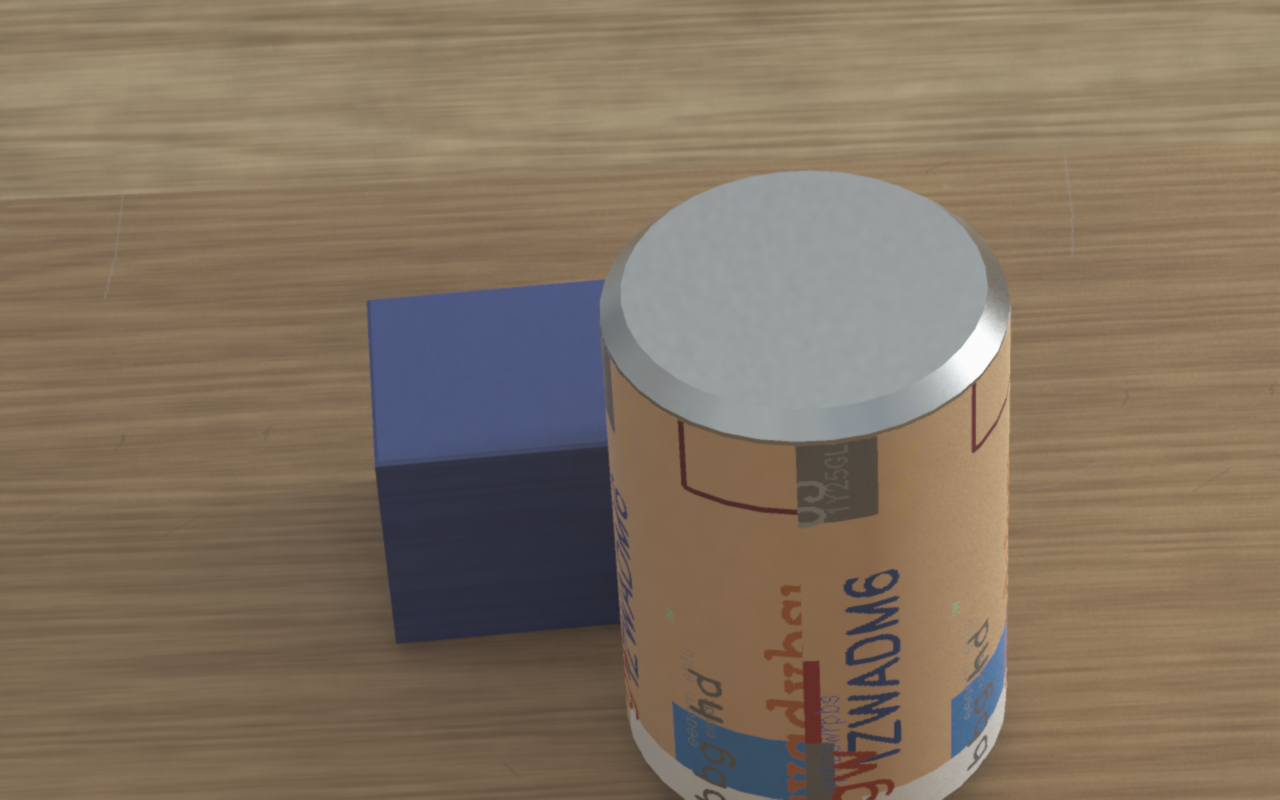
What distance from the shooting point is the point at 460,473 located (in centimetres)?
84.7

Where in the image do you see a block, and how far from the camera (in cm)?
(493, 461), 84.5 cm

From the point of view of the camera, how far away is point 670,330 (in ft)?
2.55

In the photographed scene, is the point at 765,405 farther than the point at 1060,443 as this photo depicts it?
No

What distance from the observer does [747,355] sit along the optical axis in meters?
0.77

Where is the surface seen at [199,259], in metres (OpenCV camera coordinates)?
(-0.098, -0.031, 0.970)

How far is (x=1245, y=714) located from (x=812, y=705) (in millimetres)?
99

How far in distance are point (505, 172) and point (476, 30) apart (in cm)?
11.4

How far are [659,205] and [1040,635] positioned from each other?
159 mm

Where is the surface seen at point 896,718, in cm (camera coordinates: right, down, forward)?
(4.8, 5.9, 81.0)

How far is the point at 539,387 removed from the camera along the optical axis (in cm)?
85.8

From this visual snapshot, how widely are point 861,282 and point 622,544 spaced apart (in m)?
0.07

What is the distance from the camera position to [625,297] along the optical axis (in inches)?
30.87

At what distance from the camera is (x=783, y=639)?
792 millimetres

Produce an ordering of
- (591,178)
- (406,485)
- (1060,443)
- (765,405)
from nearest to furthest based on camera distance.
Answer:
(765,405) < (406,485) < (1060,443) < (591,178)

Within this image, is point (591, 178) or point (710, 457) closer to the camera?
point (710, 457)

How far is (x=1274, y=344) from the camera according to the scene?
932 mm

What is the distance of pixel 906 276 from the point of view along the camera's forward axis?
785 mm
